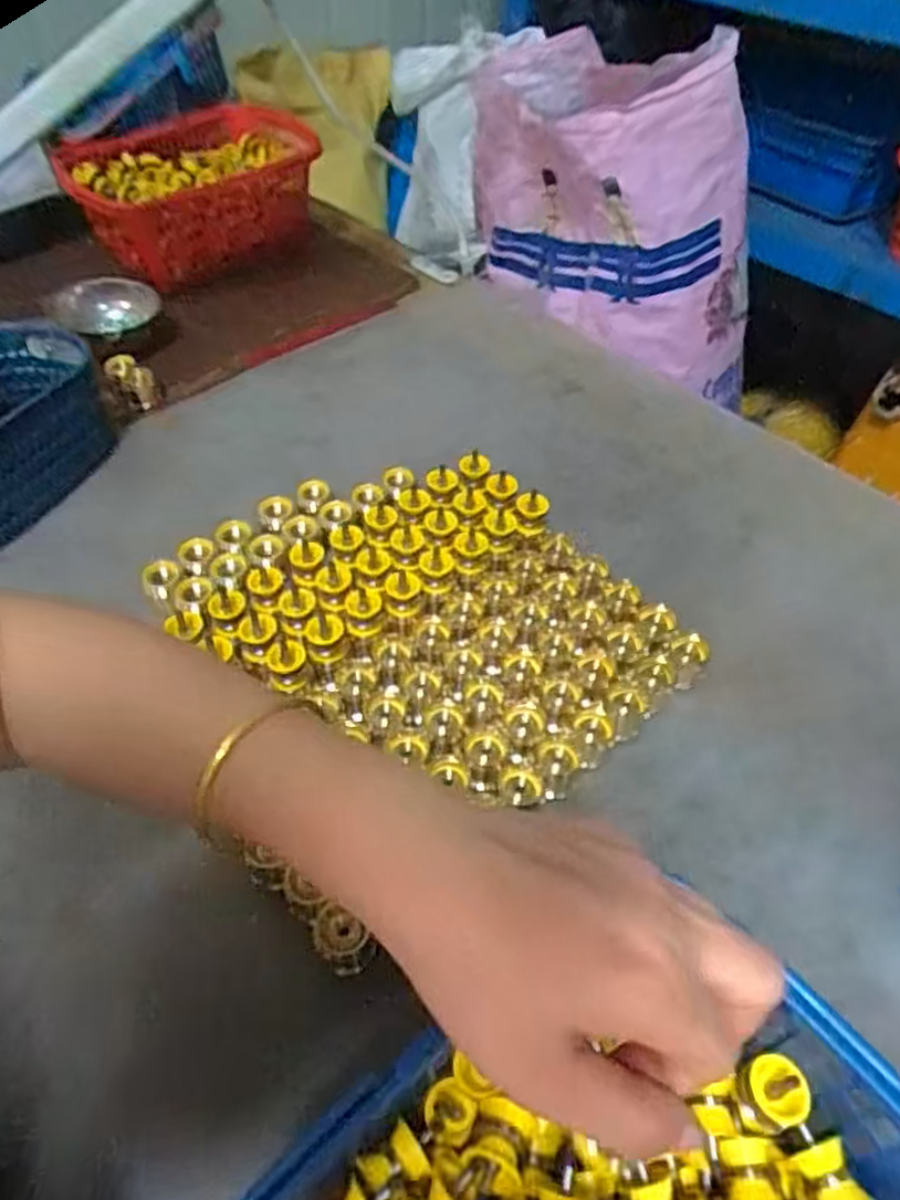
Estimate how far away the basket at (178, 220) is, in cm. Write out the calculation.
Endpoints: (79, 209), (321, 146)
Physical size ≈ 30.4 cm
Apparent size = √((321 − 79)² + (209 − 146)²) = 250 px
Focal length ≈ 750 px
Depth = focal length × physical size / apparent size = 750 × 30.4 / 250 = 91.2 cm
